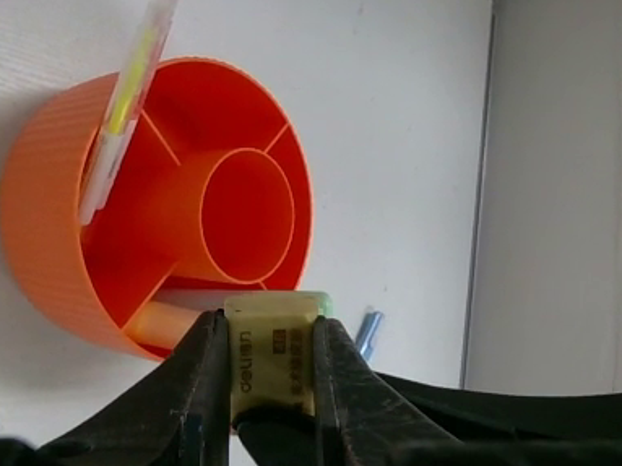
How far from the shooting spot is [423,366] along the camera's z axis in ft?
2.201

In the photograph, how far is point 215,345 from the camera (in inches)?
4.73

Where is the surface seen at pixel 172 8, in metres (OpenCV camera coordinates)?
(-0.053, -0.086, 0.245)

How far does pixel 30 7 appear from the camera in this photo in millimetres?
330

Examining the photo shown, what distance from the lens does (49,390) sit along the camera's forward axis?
343 mm

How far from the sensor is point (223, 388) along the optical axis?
0.405 ft

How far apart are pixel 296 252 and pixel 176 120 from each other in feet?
0.327

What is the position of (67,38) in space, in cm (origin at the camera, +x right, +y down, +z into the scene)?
(-13.2, -10.6, 34.7)

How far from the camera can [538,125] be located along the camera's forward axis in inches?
32.07

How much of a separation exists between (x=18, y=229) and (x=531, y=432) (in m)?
0.234

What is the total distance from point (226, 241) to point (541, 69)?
63.9 cm

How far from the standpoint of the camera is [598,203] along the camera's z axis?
2.494ft

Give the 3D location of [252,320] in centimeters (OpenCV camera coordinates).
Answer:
(-1.3, 2.0, 14.1)

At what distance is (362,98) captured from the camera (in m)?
0.567

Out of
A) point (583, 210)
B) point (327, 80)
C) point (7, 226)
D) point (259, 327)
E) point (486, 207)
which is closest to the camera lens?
point (259, 327)

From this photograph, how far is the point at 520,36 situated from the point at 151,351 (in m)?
0.717

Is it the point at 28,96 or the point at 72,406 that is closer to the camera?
the point at 28,96

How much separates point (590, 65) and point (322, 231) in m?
0.472

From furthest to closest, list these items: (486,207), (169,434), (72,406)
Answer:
(486,207) → (72,406) → (169,434)

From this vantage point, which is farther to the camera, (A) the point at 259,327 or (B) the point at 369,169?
(B) the point at 369,169

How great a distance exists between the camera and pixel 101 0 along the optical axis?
0.362m

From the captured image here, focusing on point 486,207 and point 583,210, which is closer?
point 583,210

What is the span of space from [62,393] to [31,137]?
0.146m
